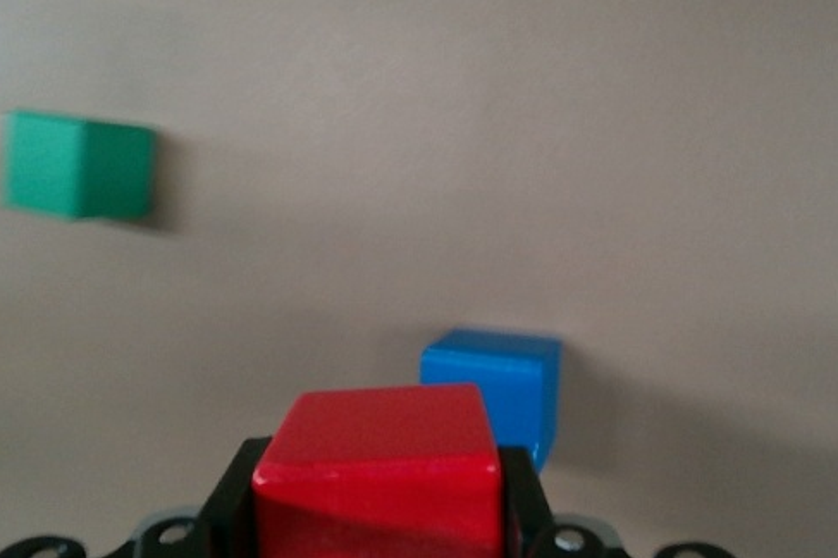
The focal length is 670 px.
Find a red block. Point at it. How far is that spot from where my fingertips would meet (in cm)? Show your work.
Where the fingertips would meet: at (392, 479), depth ≈ 16.4 cm
Red block: at (382, 519), depth ≈ 13.1 cm
Ahead = object depth - fingertip depth = 13.1 - 16.4 = -3.3 cm
Right of the fingertips ≈ 0.0 cm
Down from the fingertips ≈ -0.4 cm
Total distance = sqrt(ahead^2 + right^2 + down^2) = sqrt((-3.3)^2 + 0.0^2 + (-0.4)^2) = 3.3 cm
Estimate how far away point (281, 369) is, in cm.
34.1
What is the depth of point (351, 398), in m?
0.167
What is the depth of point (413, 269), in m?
0.316
